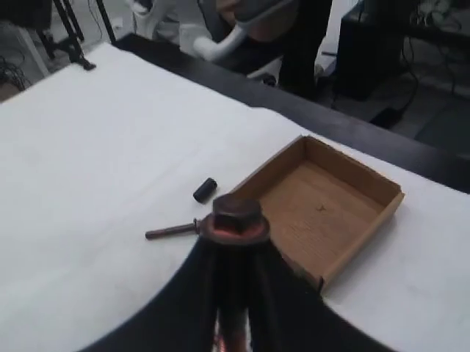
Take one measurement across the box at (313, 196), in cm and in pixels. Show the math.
Physical span: about 16.1 cm
Edge pixels: (272, 158), (364, 244)
Span in the image = sqrt((364 - 272)^2 + (244 - 158)^2) = 126 px
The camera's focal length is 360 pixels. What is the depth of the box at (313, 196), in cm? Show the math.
Depth = focal length * physical span / span in the image = 360 * 16.1 / 126 = 46.0 cm
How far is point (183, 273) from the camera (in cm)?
8.8
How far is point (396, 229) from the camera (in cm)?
44.6
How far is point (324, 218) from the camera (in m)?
0.461
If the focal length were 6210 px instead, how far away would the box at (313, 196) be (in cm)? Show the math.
Depth = focal length * physical span / span in the image = 6210 * 16.1 / 126 = 793.5 cm
